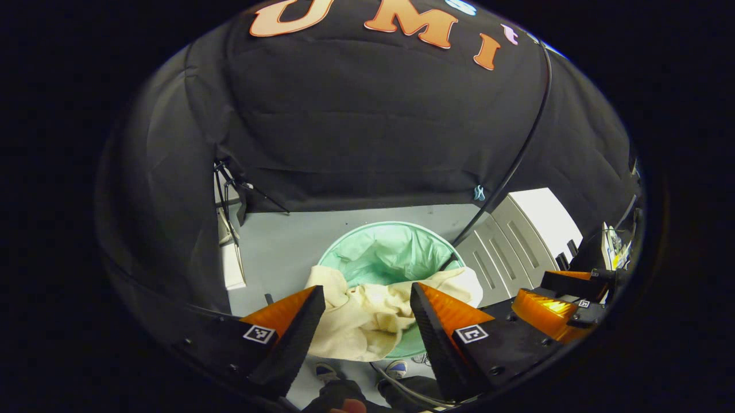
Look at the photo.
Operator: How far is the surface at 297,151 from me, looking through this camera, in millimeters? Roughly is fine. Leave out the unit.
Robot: 707
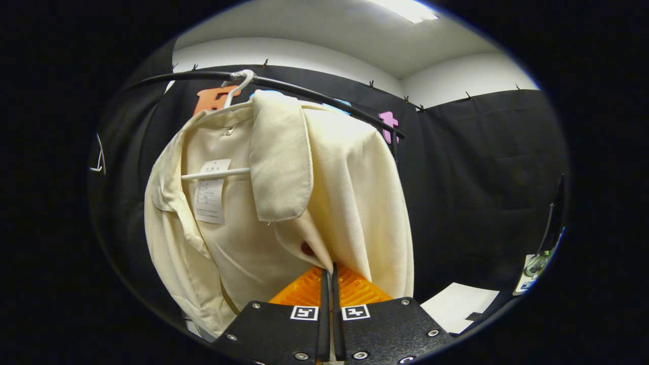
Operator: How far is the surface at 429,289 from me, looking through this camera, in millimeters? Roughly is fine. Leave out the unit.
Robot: 918
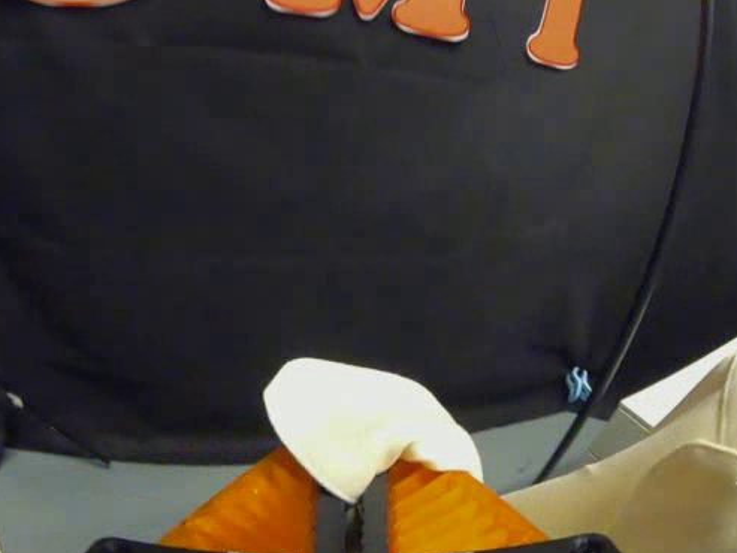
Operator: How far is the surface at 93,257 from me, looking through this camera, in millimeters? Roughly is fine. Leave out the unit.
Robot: 705
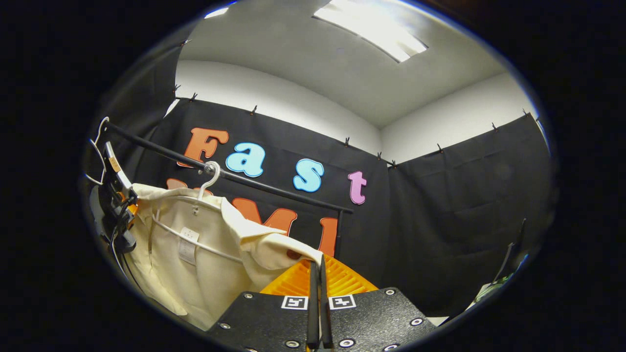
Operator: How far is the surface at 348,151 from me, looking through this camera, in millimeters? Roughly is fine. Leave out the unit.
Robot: 1325
